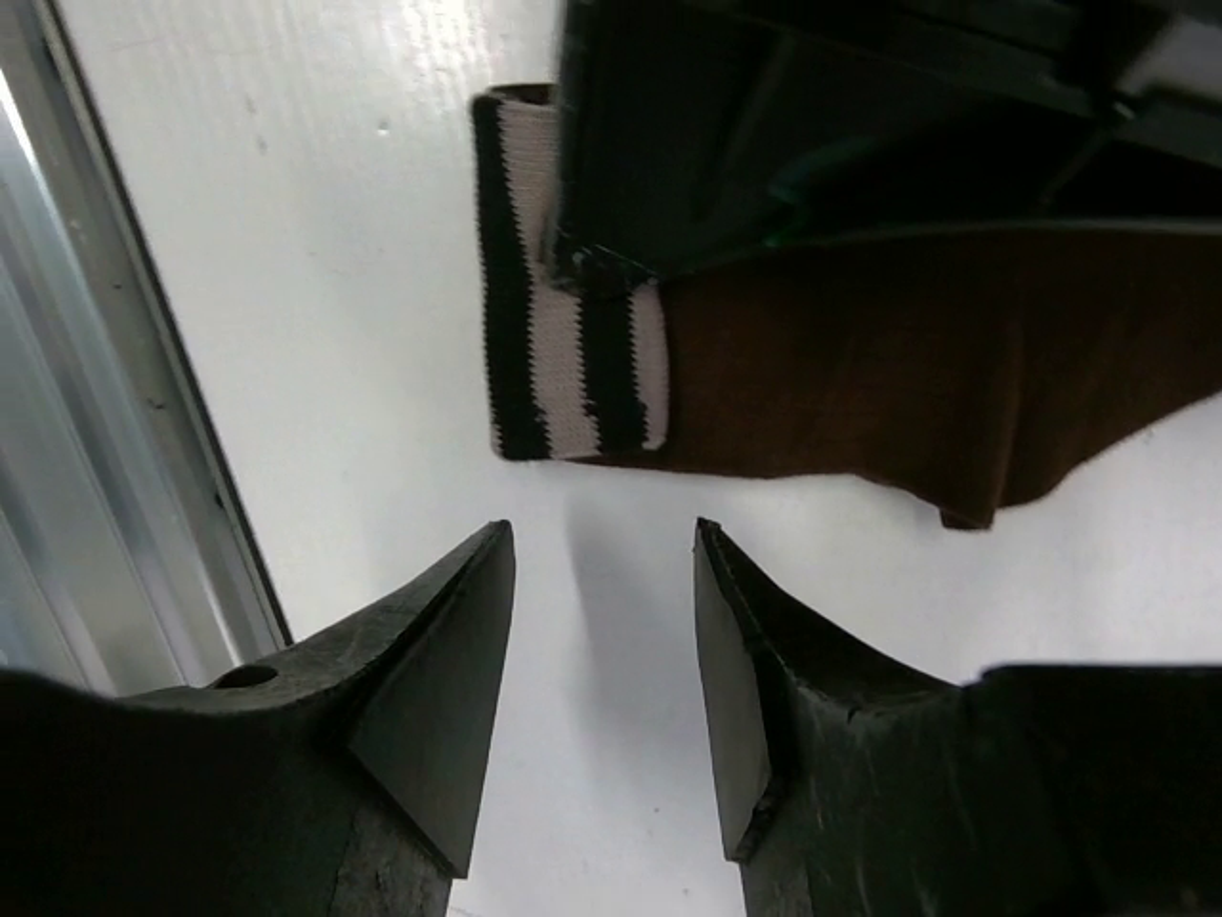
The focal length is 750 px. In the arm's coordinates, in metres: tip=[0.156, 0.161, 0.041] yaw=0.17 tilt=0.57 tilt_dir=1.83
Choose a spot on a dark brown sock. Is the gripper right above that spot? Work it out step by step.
Dark brown sock: at (917, 384)
Going straight down, the gripper lands at: (614, 489)
Gap right in the image ≈ 0.066 m
Gap up in the image ≈ 0.028 m
Image right, in the arm's axes = (cos(yaw), sin(yaw)) = (cos(0.17), sin(0.17)) = (0.986, 0.169)
Image up, in the arm's axes = (-sin(yaw), cos(yaw)) = (-0.169, 0.986)
Move = gap right × image right + gap up × image up = 0.066 × (0.986, 0.169) + 0.028 × (-0.169, 0.986) = (0.060, 0.039) m
Target = tip + move = (0.156, 0.161) + (0.060, 0.039) = (0.216, 0.200) m
Distance to move = √(0.060² + 0.039²) = 0.072 m
Lined up (within 0.02 m)? 0.072 ≥ 0.02, so no
